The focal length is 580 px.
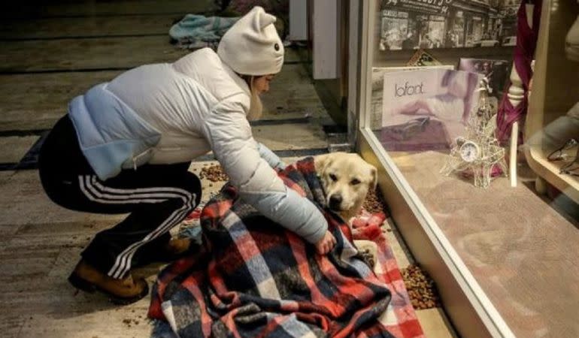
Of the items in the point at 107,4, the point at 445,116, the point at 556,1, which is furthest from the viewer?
the point at 107,4

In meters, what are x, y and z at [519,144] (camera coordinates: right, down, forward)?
(0.73, -0.08, 1.85)

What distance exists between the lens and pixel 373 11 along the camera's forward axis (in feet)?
6.98

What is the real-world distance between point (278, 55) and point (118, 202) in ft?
1.84

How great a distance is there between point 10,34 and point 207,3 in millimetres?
1889

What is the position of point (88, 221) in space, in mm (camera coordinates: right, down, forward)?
(-678, 179, 1954)

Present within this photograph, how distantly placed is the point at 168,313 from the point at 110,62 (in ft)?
9.55

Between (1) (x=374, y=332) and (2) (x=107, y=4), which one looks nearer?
(1) (x=374, y=332)

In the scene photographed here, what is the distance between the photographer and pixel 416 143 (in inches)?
81.5

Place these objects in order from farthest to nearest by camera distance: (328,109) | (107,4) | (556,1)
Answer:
1. (107,4)
2. (328,109)
3. (556,1)

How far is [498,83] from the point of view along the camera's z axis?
6.50ft

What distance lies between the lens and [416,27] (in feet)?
6.69

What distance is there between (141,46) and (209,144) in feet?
10.7

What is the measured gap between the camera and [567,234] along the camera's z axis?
146cm

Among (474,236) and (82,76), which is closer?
(474,236)

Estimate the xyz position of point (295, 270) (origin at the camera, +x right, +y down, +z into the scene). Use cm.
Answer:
(1, 26, 146)

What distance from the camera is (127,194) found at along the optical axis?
148 centimetres

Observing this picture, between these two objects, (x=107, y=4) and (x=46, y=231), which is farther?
(x=107, y=4)

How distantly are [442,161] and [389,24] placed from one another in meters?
0.54

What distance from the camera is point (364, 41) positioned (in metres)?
2.18

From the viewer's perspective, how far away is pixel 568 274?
1315 mm

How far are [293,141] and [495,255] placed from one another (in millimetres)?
1288

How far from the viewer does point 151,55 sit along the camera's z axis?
414 cm
